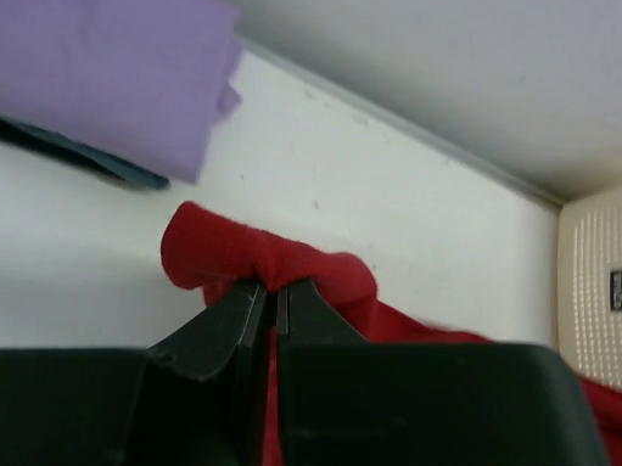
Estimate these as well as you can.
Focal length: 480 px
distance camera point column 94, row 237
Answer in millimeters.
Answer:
Close to 460 millimetres.
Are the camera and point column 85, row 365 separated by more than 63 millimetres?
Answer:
no
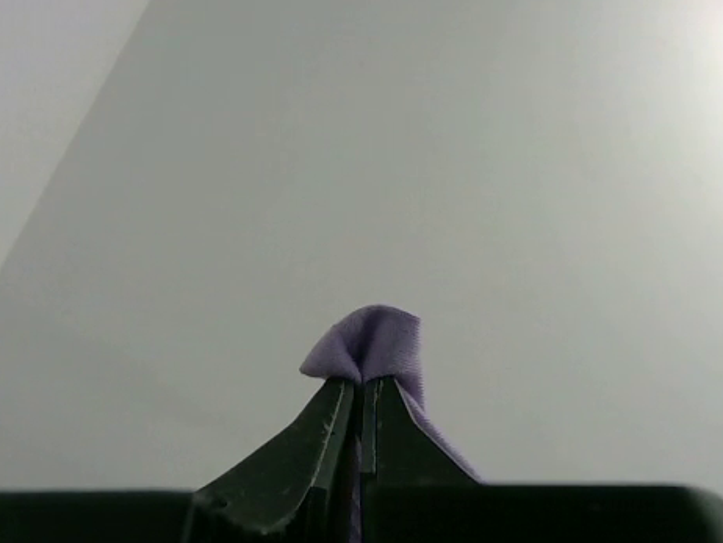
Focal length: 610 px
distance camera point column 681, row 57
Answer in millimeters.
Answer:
Close to 1010 millimetres.
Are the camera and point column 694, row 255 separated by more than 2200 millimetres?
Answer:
no
